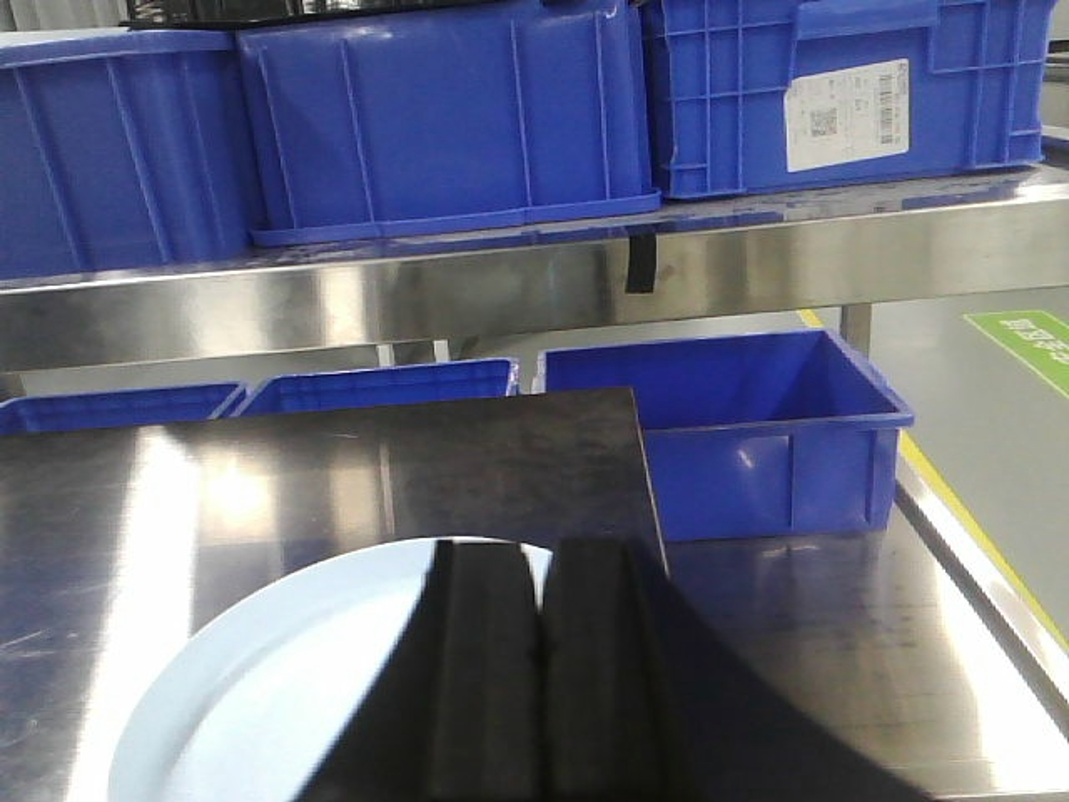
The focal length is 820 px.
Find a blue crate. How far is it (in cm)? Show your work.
Position in the image: (725, 59)
Endpoints: (652, 99), (1038, 99)
Span in pixels = 1038 - 652 = 386 px
True span ≈ 30.5 cm
Distance = focal length · true span / span in pixels = 820 · 30.5 / 386 = 64.8 cm
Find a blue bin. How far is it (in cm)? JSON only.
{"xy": [770, 430], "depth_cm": 109.9}
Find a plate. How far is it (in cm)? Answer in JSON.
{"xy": [239, 719], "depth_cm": 30.5}
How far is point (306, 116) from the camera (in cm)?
69.2
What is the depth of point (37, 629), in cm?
38.0
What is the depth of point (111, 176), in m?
0.61
